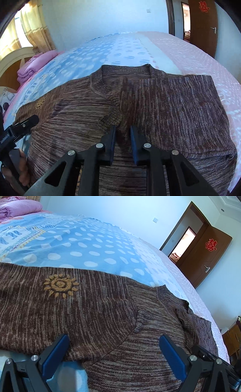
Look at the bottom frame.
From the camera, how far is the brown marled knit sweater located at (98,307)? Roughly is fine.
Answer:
around 15 centimeters
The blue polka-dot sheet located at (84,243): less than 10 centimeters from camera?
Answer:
no
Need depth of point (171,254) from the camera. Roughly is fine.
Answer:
around 382 centimeters
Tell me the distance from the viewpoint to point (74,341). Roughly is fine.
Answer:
around 10 centimeters
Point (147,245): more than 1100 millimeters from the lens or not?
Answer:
no
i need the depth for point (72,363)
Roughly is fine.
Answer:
around 8 centimeters
